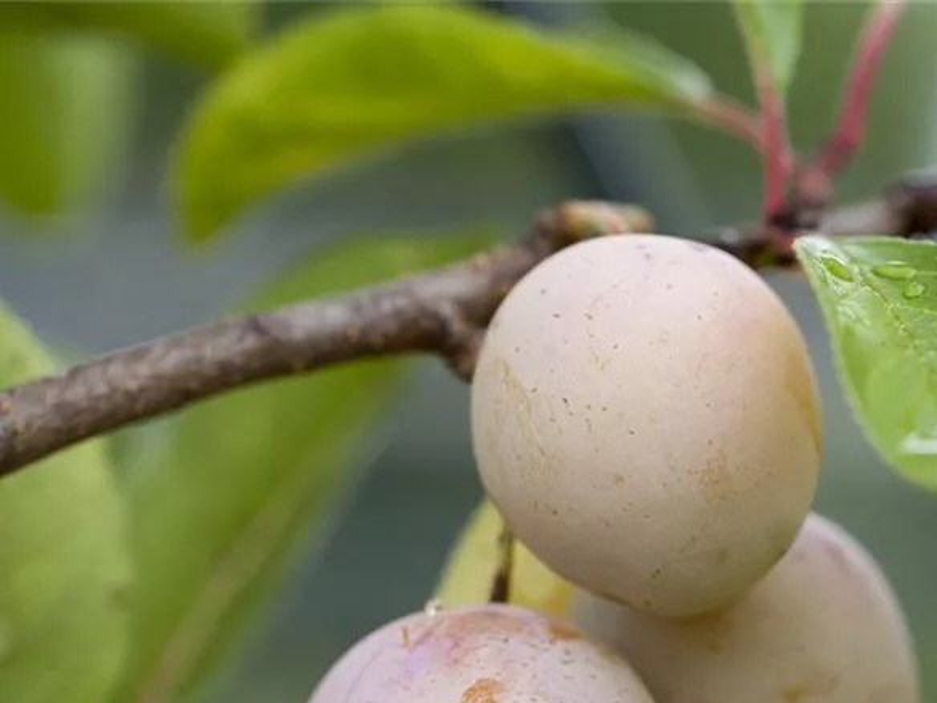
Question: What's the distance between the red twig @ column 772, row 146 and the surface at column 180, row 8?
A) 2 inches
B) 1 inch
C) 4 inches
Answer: C

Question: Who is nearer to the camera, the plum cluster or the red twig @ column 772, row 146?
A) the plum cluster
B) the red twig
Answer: A

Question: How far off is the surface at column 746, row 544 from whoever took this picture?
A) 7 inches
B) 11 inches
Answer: A

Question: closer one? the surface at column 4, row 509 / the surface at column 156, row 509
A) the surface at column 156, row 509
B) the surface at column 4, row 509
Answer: B

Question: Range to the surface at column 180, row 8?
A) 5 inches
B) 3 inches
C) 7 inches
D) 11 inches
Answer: D

